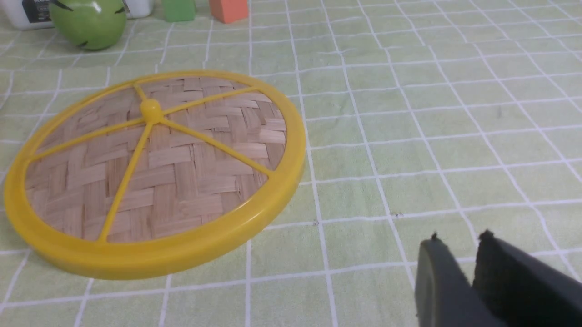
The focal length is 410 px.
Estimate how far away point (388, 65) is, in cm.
42.1
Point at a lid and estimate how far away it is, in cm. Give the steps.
Pixel: (155, 168)
Edges: (7, 214), (305, 137)
Apparent size = sqrt((305 - 7)**2 + (214 - 137)**2) = 308 px
Physical size ~ 21.1 cm
Depth = focal length * physical size / apparent size = 410 * 21.1 / 308 = 28.1 cm
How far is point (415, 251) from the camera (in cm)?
26.0
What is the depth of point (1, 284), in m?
0.26
